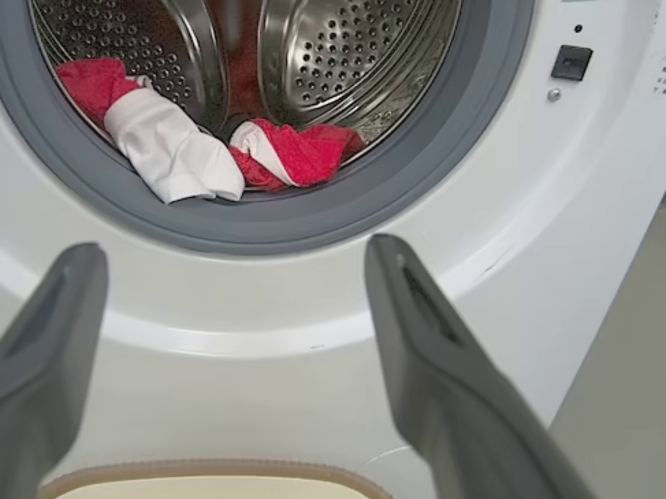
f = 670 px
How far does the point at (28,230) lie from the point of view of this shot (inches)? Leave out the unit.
16.3
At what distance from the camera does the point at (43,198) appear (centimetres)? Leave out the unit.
40.3
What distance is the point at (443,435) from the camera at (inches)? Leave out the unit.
3.0
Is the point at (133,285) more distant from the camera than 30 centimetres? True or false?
True
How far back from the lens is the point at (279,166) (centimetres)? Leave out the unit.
48.7
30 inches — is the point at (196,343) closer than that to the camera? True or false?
True
